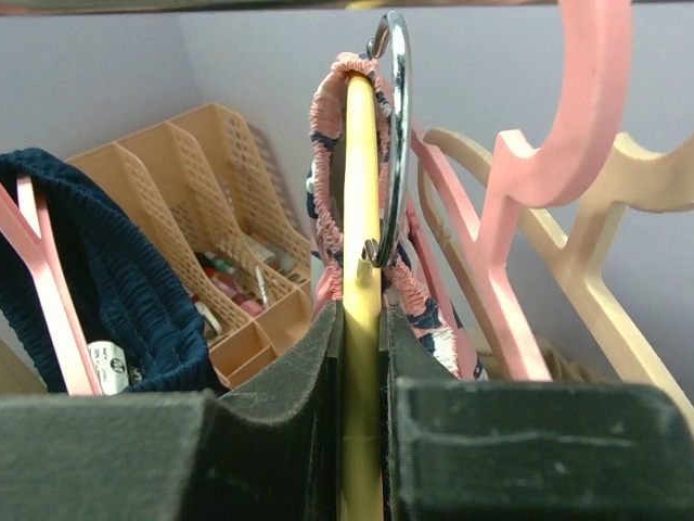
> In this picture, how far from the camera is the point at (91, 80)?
It's 66.5 centimeters away.
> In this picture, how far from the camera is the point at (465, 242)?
It's 18.2 centimeters away.
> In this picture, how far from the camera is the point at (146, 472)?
It's 3.2 centimeters away.
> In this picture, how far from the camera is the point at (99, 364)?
It's 23.3 centimeters away.
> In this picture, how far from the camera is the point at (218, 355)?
It's 64.2 centimeters away.
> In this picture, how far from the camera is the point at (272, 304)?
It's 74.6 centimeters away.
